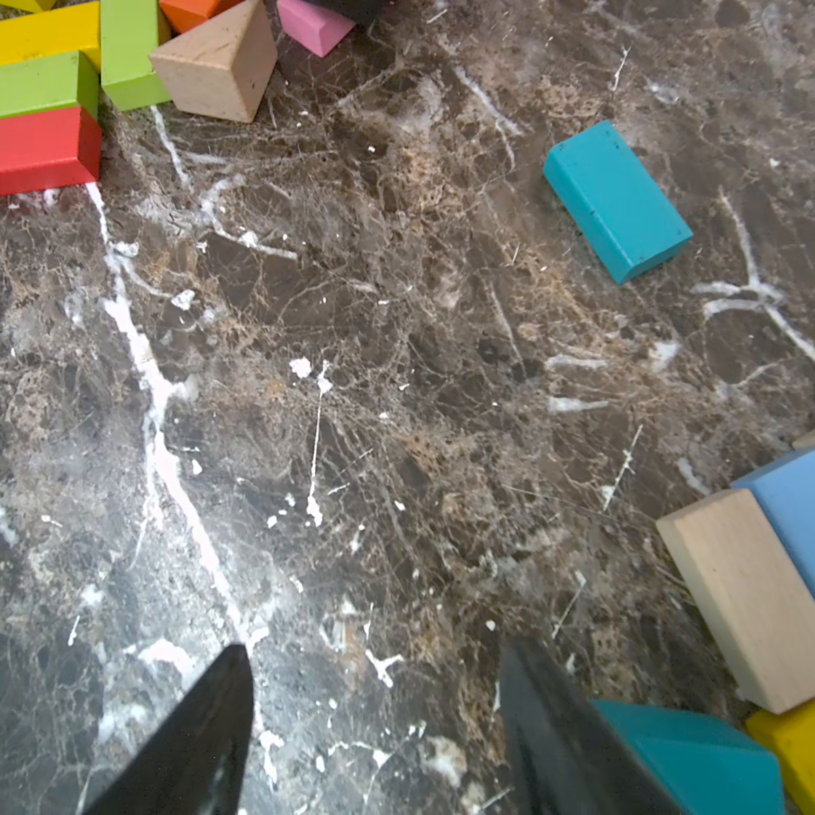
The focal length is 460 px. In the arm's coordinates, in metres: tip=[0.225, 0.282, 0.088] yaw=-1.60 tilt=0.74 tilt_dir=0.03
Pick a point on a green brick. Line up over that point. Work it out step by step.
Green brick: pixel (134, 29)
Where the gripper would land: (393, 612)
Offset right in the picture ~ -0.126 m
Offset up in the picture ~ 0.248 m
Picture right, in the arm's axes = (cos(yaw), sin(yaw)) = (cos(-1.60), sin(-1.60)) = (-0.029, -1.000)
Picture up, in the arm's axes = (-sin(yaw), cos(yaw)) = (1.000, -0.029)
Move = offset right * picture right + offset up * picture up = -0.126 * (-0.029, -1.000) + 0.248 * (1.000, -0.029) = (0.252, 0.119) m
Target = tip + move = (0.225, 0.282) + (0.252, 0.119) = (0.477, 0.401) m
Distance to move = sqrt(0.252**2 + 0.119**2) = 0.279 m
Lined up to begin with (within 0.02 m)? 0.279 >= 0.02, so no
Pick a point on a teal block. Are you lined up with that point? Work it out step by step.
Teal block: pixel (633, 225)
Where the gripper would land: (393, 612)
Offset right in the picture ~ 0.096 m
Offset up in the picture ~ 0.137 m
Picture right, in the arm's axes = (cos(yaw), sin(yaw)) = (cos(-1.60), sin(-1.60)) = (-0.029, -1.000)
Picture up, in the arm's axes = (-sin(yaw), cos(yaw)) = (1.000, -0.029)
Move = offset right * picture right + offset up * picture up = 0.096 * (-0.029, -1.000) + 0.137 * (1.000, -0.029) = (0.134, -0.100) m
Target = tip + move = (0.225, 0.282) + (0.134, -0.100) = (0.359, 0.182) m
Distance to move = sqrt(0.134**2 + (-0.100)**2) = 0.167 m
Lined up (within 0.02 m)? 0.167 >= 0.02, so no
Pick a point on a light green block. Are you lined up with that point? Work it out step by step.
Light green block: pixel (49, 83)
Where the gripper would land: (393, 612)
Offset right in the picture ~ -0.167 m
Offset up in the picture ~ 0.221 m
Picture right, in the arm's axes = (cos(yaw), sin(yaw)) = (cos(-1.60), sin(-1.60)) = (-0.029, -1.000)
Picture up, in the arm's axes = (-sin(yaw), cos(yaw)) = (1.000, -0.029)
Move = offset right * picture right + offset up * picture up = -0.167 * (-0.029, -1.000) + 0.221 * (1.000, -0.029) = (0.226, 0.161) m
Target = tip + move = (0.225, 0.282) + (0.226, 0.161) = (0.451, 0.443) m
Distance to move = sqrt(0.226**2 + 0.161**2) = 0.277 m
Lined up (within 0.02 m)? 0.277 >= 0.02, so no
